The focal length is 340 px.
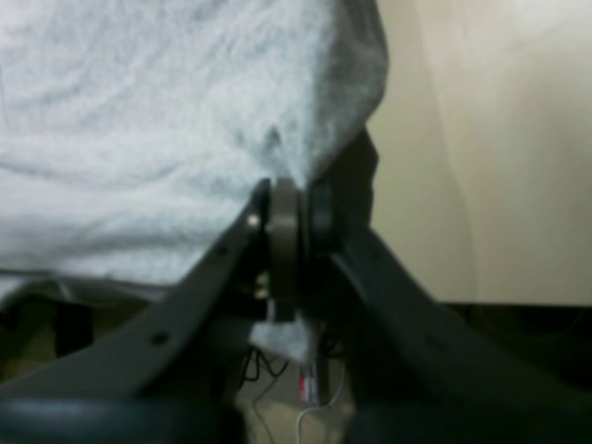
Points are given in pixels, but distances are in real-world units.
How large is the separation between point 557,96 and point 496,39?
0.039 m

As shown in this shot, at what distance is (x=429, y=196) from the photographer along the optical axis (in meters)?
0.174

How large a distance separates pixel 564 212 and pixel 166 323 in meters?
0.173

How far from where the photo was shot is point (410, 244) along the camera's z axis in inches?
7.02

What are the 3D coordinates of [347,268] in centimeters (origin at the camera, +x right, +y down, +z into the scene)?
(1.2, 1.1, 7.9)

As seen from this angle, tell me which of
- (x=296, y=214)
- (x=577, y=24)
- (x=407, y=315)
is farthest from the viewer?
(x=577, y=24)

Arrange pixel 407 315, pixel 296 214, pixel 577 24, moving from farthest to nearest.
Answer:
pixel 577 24, pixel 296 214, pixel 407 315

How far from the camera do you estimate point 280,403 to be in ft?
3.426

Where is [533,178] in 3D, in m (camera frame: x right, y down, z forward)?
(0.111, -0.020, 0.158)

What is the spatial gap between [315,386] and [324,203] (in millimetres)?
1006

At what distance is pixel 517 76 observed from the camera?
15.8 centimetres

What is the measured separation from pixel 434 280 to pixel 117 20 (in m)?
0.264

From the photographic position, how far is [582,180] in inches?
5.94

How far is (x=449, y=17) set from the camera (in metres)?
0.167

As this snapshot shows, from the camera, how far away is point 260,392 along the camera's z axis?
106.5 centimetres

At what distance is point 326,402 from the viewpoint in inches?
38.86

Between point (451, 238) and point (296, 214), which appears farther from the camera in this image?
point (451, 238)

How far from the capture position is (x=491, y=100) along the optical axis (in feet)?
0.533

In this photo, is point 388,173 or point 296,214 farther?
point 388,173

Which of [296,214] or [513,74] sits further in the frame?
[513,74]

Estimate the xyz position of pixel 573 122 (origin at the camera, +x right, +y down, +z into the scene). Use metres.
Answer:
(0.124, -0.044, 0.151)

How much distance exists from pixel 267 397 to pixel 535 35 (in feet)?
3.679

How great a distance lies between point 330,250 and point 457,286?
0.112m
